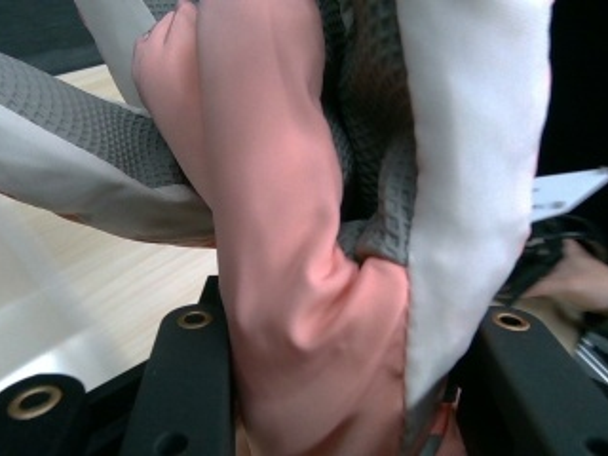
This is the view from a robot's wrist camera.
### What is the distance between the camera and the table near 124,304 (inches)?
12.8

### What distance is the spot at pixel 171,59 from the camera at (inches)?
2.7

### how far away is the table near 124,304 from the spot at pixel 540,217
[inches]
14.8

### Work out how far the spot at pixel 540,217 is from the camera's viewpoint. [inches]
15.4

### How far away does the spot at pixel 346,215 sit from the point where this was shot (inches)?
3.2

### What's the spatial distance between the spot at pixel 346,215 and the spot at pixel 285,192 (inches)?
0.8

